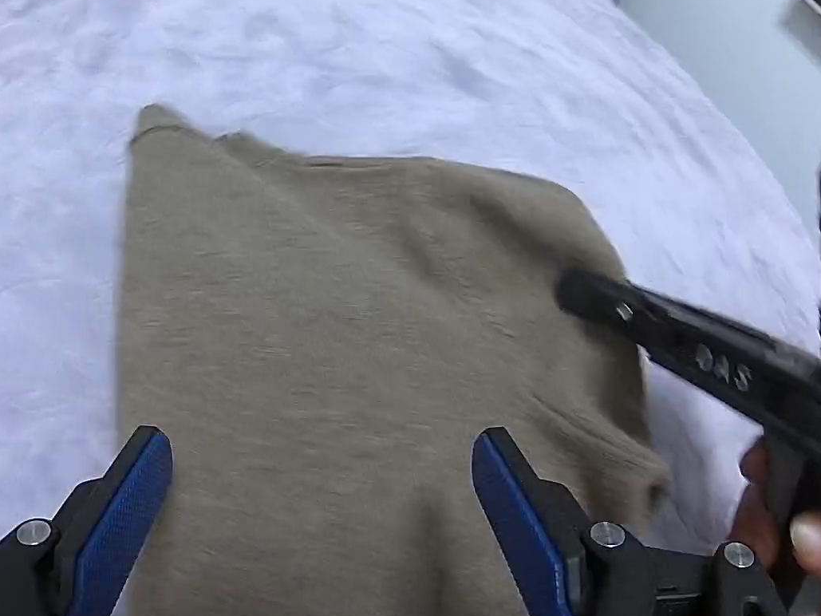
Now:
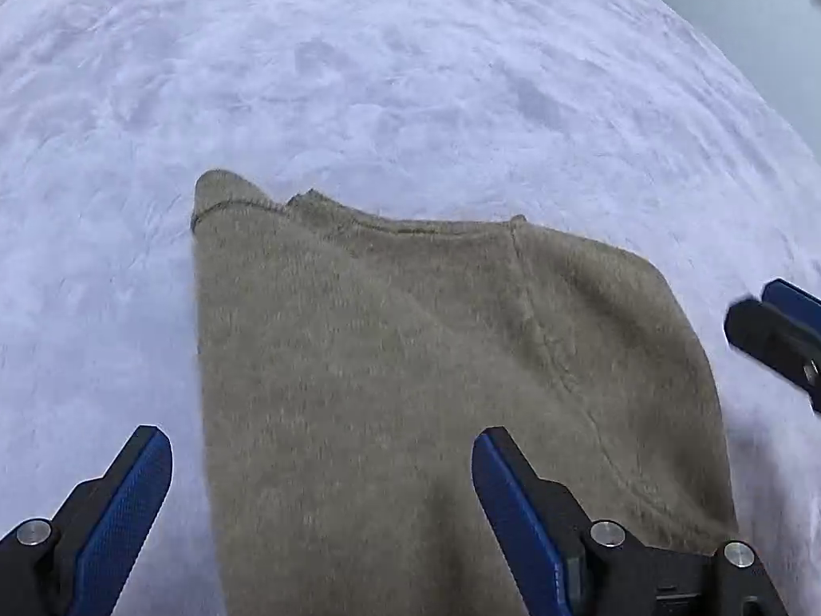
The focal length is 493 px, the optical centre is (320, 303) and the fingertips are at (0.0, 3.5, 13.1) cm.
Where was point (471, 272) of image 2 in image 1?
[375, 199]
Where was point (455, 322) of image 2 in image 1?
[359, 242]
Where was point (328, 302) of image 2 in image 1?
[244, 220]
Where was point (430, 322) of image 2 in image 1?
[332, 239]
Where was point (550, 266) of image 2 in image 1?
[452, 191]
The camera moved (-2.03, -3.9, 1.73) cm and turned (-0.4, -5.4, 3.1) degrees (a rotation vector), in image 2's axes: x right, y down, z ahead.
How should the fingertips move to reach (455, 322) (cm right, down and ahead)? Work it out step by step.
Same point in image 1: (359, 242)
Lens distortion: small
With the camera's turn undone = (359, 242) rotated by (0.4, 5.4, -3.1) degrees = (403, 234)
Parallax in y = 234 - 322 = -88 px
Pixels from centre = 234 - 303 = -69 px
Depth = (focal length * move down - pixels from centre * move ahead) / parallax = (493 * (-3.9) - (-69) * 1.73) / (-88) = (-1922.7 - (-119.37)) / (-88) = -1803.33 / (-88) = 20.5 cm
Right of the camera: about 5.8 cm
Down from the camera: about 0.8 cm
From the fingertips = (right, down, depth) - fingertips = (5.8, 0.8, 20.5) - (0.0, 3.5, 13.1) = (5.8, -2.7, 7.4) cm
If I closed now, would that point be between the fingertips? no
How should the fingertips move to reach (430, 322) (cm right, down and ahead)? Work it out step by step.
Same point in image 1: (332, 239)
Lens distortion: small
With the camera's turn undone = (332, 239) rotated by (0.4, 5.4, -3.1) degrees = (375, 233)
Parallax in y = 233 - 322 = -89 px
Pixels from centre = 233 - 303 = -70 px
Depth = (focal length * move down - pixels from centre * move ahead) / parallax = (493 * (-3.9) - (-70) * 1.73) / (-89) = (-1922.7 - (-121.1)) / (-89) = -1801.6 / (-89) = 20.2 cm
Right of the camera = (x - centre x) * depth / focal length = (430 - 320) * 20.2 / 493 = 4.5 cm
Down from the camera = (y - centre y) * depth / focal length = (322 - 303) * 20.2 / 493 = 0.8 cm
From the fingertips = (right, down, depth) - fingertips = (4.5, 0.8, 20.2) - (0.0, 3.5, 13.1) = (4.5, -2.7, 7.1) cm
If I closed now, would that point be between the fingertips? no
